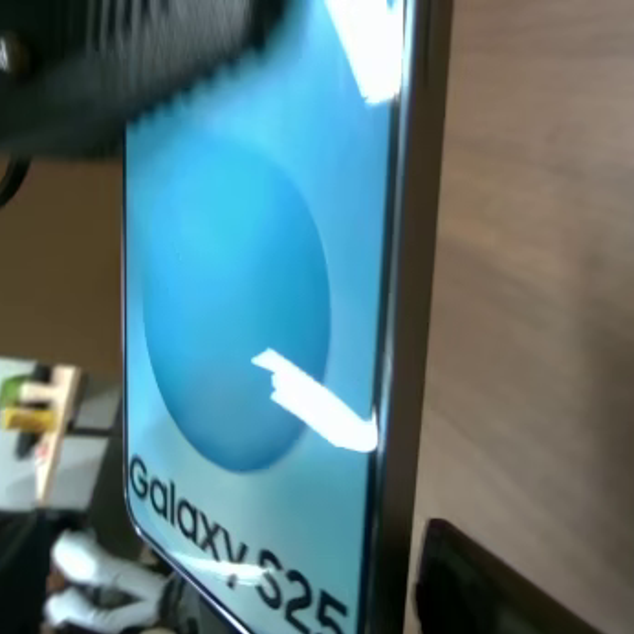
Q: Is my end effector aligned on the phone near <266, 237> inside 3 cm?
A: No
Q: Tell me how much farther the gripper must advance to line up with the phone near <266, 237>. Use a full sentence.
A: Along where the gripper points, the separation between its tips and the phone near <266, 237> is 0.5 cm.
